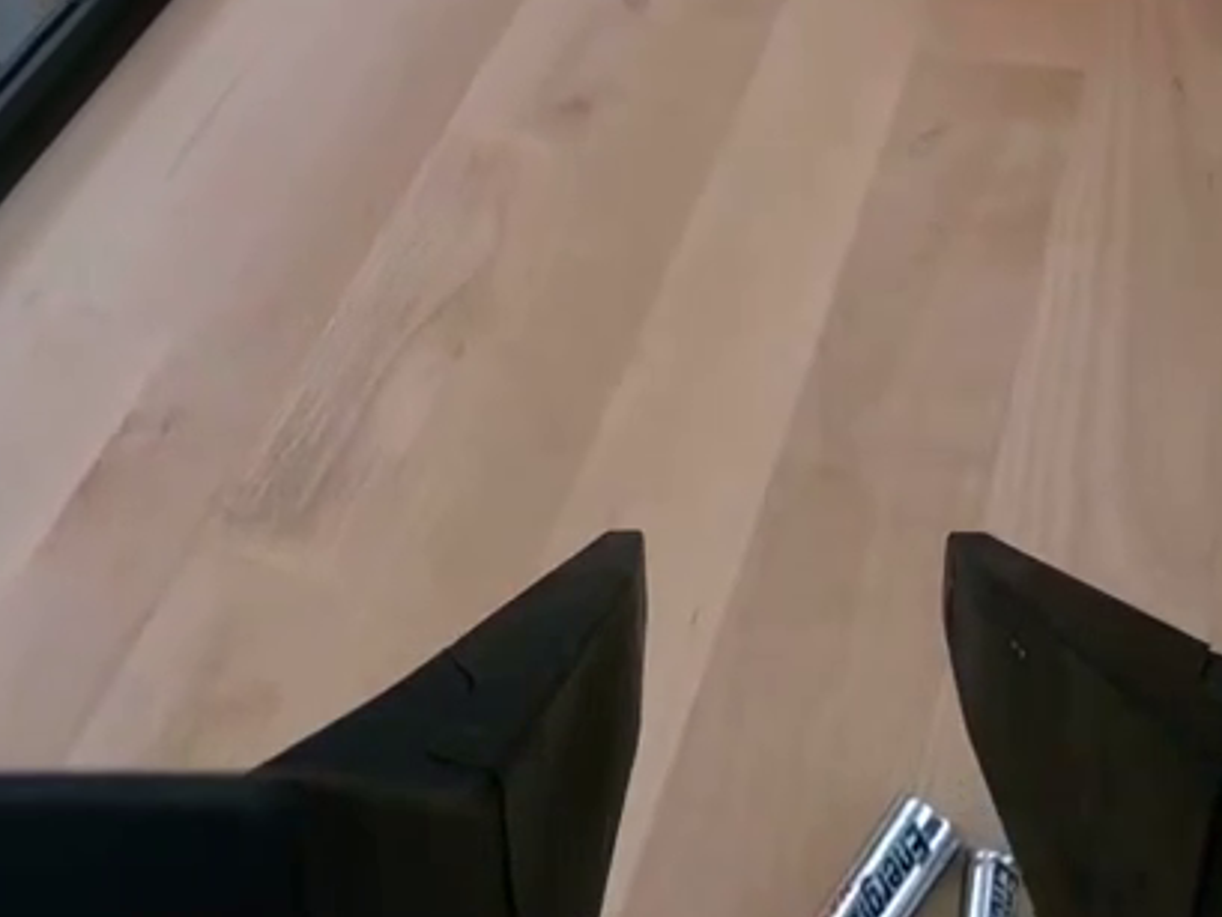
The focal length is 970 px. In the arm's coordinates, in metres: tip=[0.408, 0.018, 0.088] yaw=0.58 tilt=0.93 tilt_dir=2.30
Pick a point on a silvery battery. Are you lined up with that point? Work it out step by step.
Silvery battery: pixel (912, 846)
Spot straight below the gripper: (871, 760)
Error right in the picture ≈ 0.007 m
Error up in the picture ≈ -0.017 m
Picture right, in the arm's axes = (cos(yaw), sin(yaw)) = (cos(0.58), sin(0.58)) = (0.836, 0.548)
Picture up, in the arm's axes = (-sin(yaw), cos(yaw)) = (-0.548, 0.836)
Move = error right · picture right + error up · picture up = 0.007 · (0.836, 0.548) + (-0.017) · (-0.548, 0.836) = (0.015, -0.010) m
Goal = tip + move = (0.408, 0.018) + (0.015, -0.010) = (0.423, 0.008) m
Length of the move = √(0.015² + (-0.010)²) = 0.018 m
Lined up (within 0.02 m)? 0.018 < 0.02, so yes
